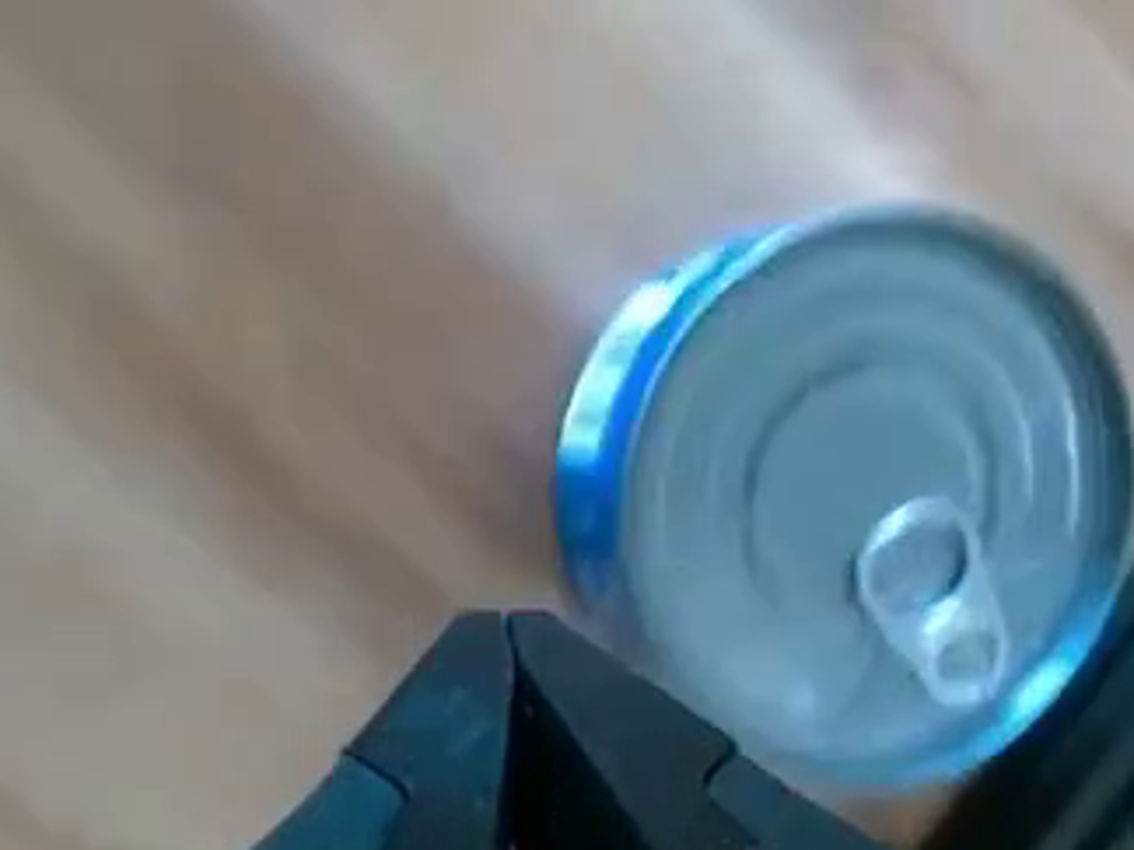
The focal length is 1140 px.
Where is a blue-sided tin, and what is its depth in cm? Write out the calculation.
Position in the image: (845, 480)
Endpoints: (845, 215), (845, 788)
Size in pixels = 788 - 215 = 573 px
Physical size ≈ 8.5 cm
Depth = focal length · physical size / size in pixels = 1140 · 8.5 / 573 = 16.9 cm
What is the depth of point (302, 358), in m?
0.18
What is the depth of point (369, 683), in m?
0.19
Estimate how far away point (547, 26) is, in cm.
18.1
